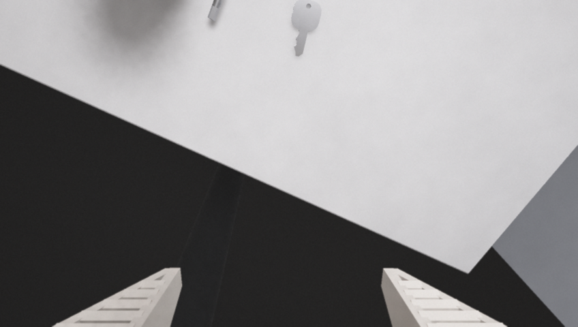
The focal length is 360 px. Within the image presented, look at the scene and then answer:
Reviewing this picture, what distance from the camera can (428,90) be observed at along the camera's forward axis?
326 millimetres

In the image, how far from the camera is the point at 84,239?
4.758 ft

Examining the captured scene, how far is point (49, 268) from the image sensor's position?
149.9cm

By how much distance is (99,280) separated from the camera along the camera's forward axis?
152.8 cm

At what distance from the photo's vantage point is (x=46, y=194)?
137.1 cm

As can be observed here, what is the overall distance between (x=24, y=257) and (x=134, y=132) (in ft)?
2.441

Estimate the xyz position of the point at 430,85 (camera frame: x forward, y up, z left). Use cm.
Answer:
(32.4, 7.0, -12.6)

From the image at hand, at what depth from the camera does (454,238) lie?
387 mm

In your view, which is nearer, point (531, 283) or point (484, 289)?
point (531, 283)

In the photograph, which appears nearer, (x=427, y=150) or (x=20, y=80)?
(x=427, y=150)

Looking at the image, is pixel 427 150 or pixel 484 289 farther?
pixel 484 289

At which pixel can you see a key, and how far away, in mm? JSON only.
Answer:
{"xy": [305, 22], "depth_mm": 298}

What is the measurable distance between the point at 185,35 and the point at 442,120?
241 mm

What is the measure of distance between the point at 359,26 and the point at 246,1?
0.314 ft

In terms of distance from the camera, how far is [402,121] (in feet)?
1.103

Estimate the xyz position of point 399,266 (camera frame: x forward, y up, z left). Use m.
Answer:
(1.534, -0.433, -0.465)

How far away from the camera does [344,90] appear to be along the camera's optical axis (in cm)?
32.4

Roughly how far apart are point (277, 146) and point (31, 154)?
1335mm
